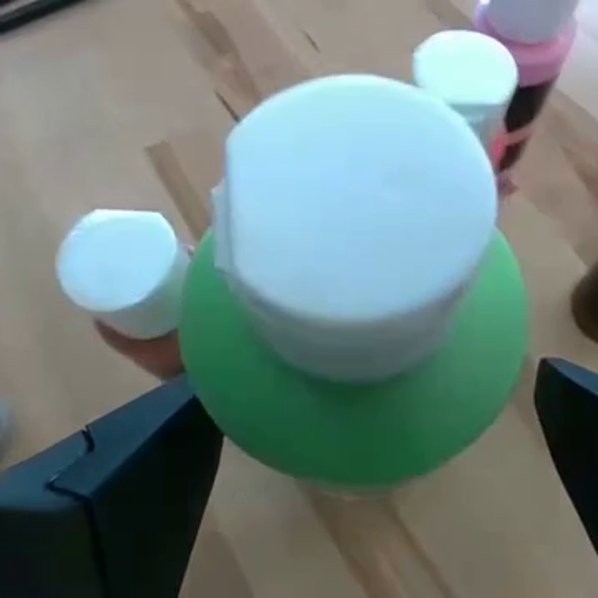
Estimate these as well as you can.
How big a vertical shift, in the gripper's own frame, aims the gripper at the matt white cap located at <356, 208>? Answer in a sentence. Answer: For the arm to point straight at the matt white cap located at <356, 208>, its up/down shift in the gripper's own frame is 4.5 cm up.
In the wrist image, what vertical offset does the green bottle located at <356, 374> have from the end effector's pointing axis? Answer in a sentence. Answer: In the gripper's frame, the green bottle located at <356, 374> sits relative to its pointing line, up or down, at 2.2 cm up.
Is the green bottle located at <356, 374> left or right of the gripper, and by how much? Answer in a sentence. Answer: Relative to the jaws, the side-to-side position of the green bottle located at <356, 374> is 0.9 cm left.
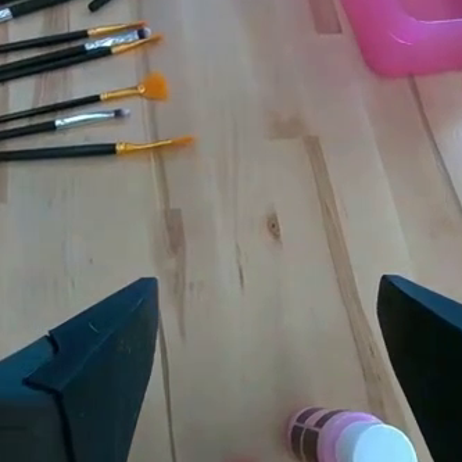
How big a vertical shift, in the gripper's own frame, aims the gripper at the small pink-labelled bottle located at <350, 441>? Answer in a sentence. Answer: For the arm to point straight at the small pink-labelled bottle located at <350, 441>, its up/down shift in the gripper's own frame is 9.1 cm down.
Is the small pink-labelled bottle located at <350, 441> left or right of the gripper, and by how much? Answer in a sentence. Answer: Relative to the jaws, the side-to-side position of the small pink-labelled bottle located at <350, 441> is 3.5 cm right.
